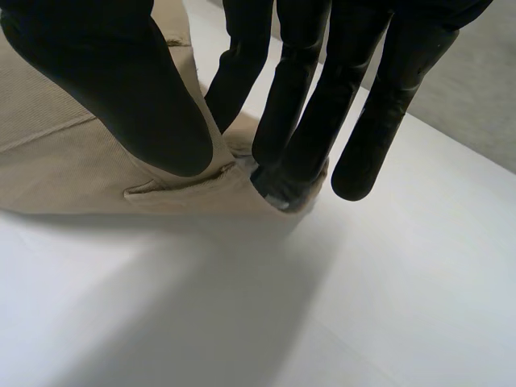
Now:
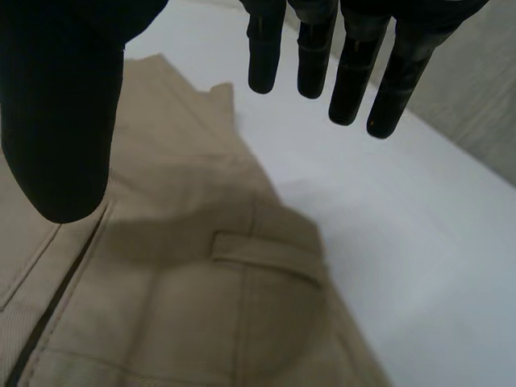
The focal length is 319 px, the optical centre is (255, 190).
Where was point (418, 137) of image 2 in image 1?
[274, 46]
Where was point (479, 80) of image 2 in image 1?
out of view
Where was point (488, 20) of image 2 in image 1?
out of view
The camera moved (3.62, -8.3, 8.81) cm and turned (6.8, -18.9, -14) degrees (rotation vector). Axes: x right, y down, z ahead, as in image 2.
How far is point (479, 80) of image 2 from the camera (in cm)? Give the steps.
Same point in image 1: out of view, so can't triangulate
Depth by eye ≈ 48.4 cm
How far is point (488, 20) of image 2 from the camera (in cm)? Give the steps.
Same point in image 1: out of view, so can't triangulate
Depth by eye ≈ 46.6 cm
